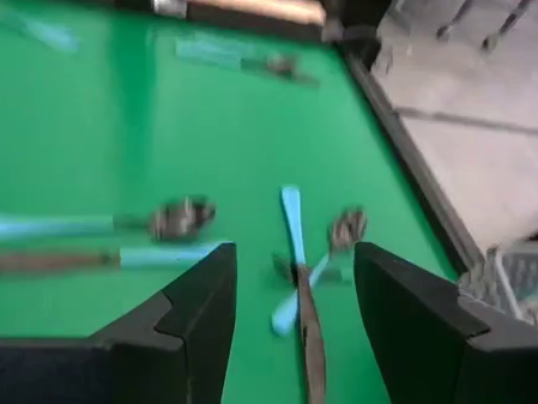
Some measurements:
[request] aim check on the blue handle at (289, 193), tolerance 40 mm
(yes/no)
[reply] no
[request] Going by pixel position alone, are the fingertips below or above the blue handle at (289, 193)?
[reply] below
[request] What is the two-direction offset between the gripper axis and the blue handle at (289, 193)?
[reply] right by 23 mm and down by 101 mm
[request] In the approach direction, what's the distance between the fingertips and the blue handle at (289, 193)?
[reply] about 309 mm
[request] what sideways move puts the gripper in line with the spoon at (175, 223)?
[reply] left by 86 mm
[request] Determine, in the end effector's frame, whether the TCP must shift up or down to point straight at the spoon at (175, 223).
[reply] down
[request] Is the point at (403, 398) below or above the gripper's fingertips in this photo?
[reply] below
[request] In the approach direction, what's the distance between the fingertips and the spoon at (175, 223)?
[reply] about 223 mm
